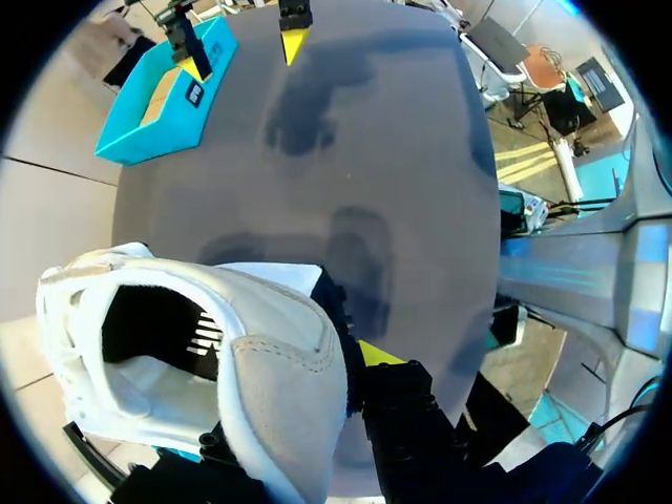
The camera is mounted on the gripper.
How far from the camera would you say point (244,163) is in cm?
approximately 37.3 cm
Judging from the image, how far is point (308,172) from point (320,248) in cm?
approximately 13.6 cm
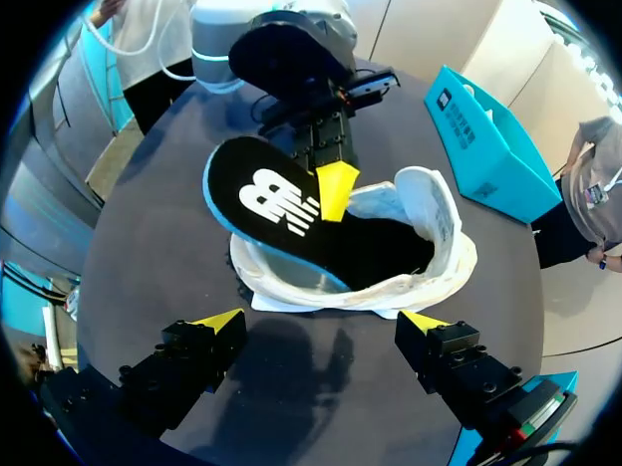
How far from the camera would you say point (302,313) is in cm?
approximately 21.6 cm
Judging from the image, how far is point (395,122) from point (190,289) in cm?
approximately 47.1 cm
